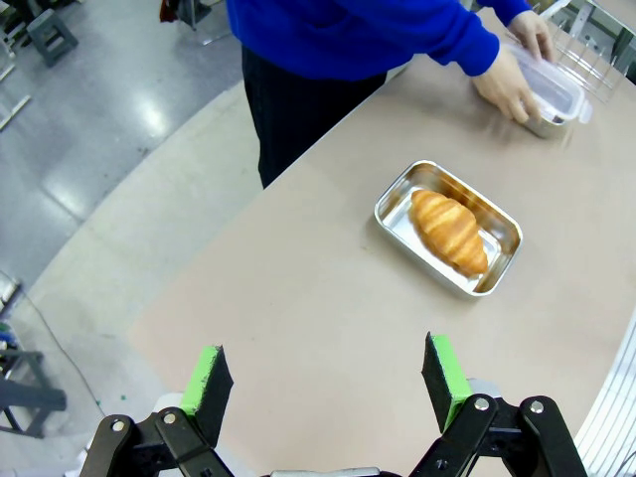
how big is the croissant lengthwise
0.125 meters
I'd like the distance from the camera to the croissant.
0.455 meters
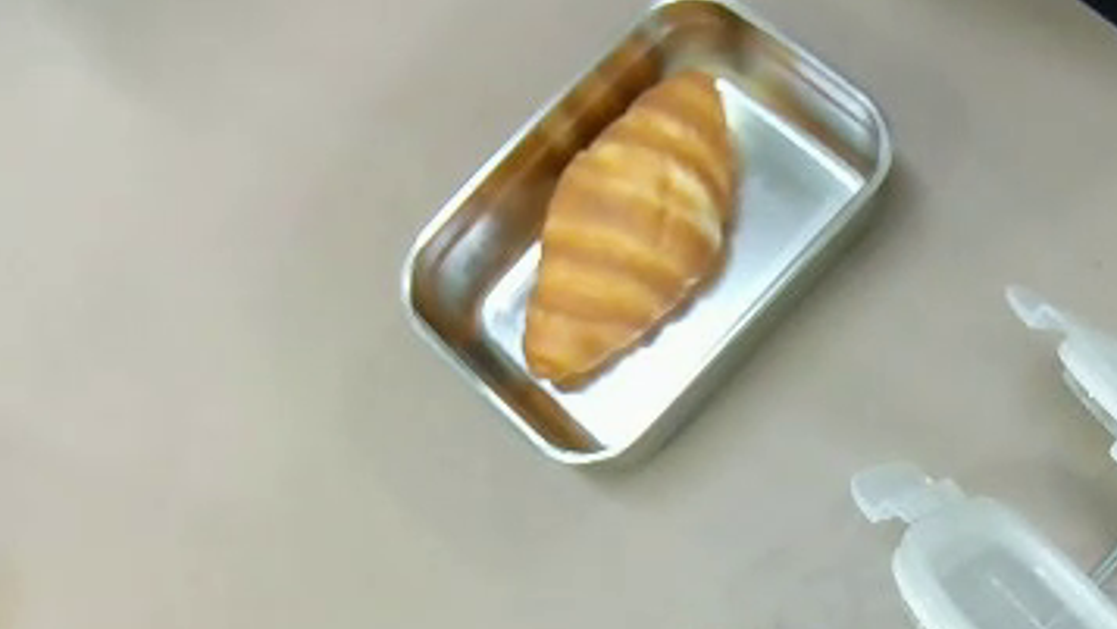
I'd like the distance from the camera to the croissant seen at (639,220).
0.440 meters
